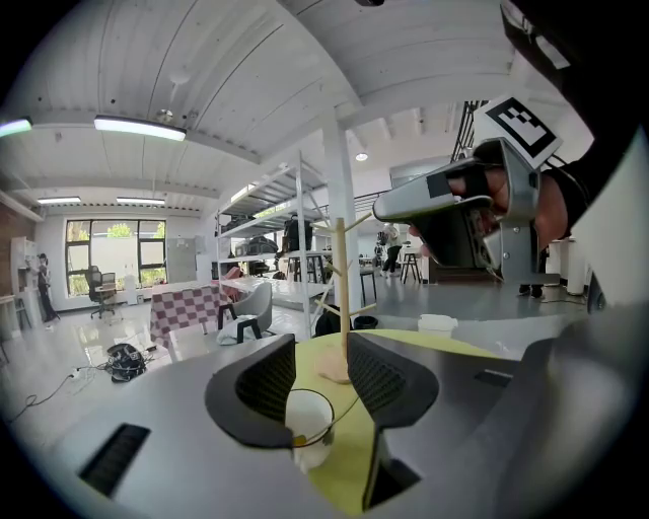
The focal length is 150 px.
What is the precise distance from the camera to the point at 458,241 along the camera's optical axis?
4.62 inches

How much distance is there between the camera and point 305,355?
0.382m

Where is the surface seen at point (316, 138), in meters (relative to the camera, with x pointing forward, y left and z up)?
(1.823, 0.063, 1.743)

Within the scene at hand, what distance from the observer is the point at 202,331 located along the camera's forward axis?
1818mm

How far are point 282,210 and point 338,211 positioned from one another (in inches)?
22.86

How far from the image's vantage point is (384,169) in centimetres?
677.0

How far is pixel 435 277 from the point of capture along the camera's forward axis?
276.4 centimetres

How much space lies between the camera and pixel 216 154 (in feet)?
6.873

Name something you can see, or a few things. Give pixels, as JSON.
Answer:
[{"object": "cup", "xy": [307, 420]}]

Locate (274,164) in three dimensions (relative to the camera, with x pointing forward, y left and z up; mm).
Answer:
(2381, 834, 1709)

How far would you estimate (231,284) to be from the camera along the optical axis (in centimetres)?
217.0

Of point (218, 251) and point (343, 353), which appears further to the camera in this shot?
point (218, 251)

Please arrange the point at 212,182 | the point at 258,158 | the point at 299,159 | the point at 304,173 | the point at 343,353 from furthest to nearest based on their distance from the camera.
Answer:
the point at 212,182 → the point at 258,158 → the point at 304,173 → the point at 299,159 → the point at 343,353

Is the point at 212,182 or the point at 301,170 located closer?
the point at 301,170

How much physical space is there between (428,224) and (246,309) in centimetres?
139.7

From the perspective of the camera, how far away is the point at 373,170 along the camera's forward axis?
7.022m

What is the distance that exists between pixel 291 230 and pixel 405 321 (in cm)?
156.3

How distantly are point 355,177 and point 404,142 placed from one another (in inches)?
114.63
